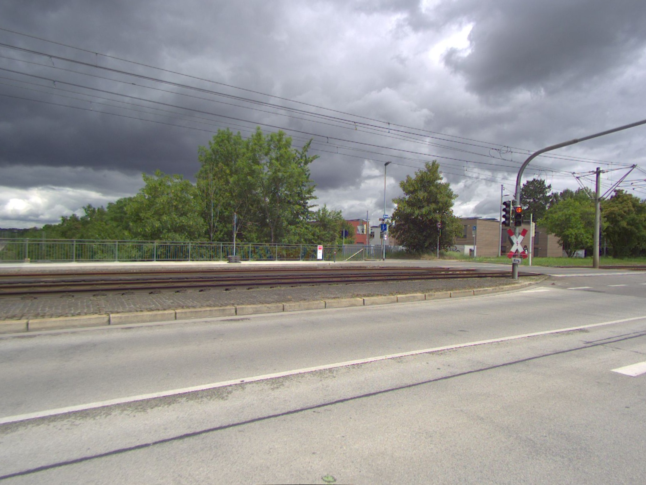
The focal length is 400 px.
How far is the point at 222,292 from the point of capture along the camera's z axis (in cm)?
1002

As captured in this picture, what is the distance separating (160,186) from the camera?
25.4 m

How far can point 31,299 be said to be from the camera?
8078 mm

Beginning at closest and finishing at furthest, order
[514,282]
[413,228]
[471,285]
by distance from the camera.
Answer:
[471,285]
[514,282]
[413,228]

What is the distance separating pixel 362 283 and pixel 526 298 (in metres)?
4.65

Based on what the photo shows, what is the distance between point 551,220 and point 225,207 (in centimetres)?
3825

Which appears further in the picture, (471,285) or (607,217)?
(607,217)

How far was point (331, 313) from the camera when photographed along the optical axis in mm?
8613

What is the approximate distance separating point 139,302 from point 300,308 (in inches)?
136

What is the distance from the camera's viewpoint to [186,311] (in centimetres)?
784

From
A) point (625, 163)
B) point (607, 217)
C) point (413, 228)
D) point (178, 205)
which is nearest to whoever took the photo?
point (178, 205)

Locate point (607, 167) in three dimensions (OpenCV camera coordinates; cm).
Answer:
(2144, -546, 3092)

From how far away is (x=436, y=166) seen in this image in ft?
136

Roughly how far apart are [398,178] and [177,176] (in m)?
23.6

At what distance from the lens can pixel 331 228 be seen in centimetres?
3521

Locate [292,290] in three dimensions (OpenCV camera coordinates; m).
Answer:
(-0.83, 1.24, 10.70)

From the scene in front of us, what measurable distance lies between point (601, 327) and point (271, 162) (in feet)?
76.4

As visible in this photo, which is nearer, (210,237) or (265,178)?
(265,178)

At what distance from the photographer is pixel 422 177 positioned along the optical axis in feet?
132

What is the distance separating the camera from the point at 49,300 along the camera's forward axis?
808cm

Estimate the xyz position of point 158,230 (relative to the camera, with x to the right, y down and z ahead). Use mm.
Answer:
(-11068, -802, 26380)

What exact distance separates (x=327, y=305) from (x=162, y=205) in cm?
1982

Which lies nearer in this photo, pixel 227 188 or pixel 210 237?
pixel 210 237
